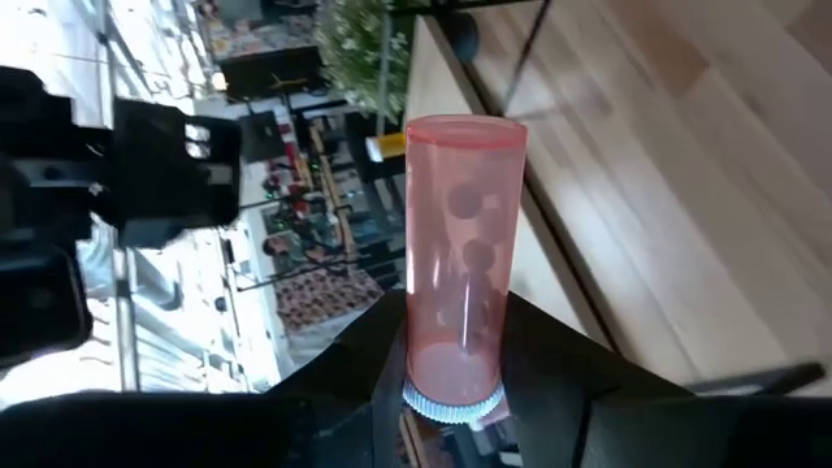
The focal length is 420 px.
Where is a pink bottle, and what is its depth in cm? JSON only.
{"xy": [466, 148], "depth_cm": 8.3}
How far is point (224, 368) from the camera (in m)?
4.274
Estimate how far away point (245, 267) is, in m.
4.123
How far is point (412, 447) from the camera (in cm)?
267.6
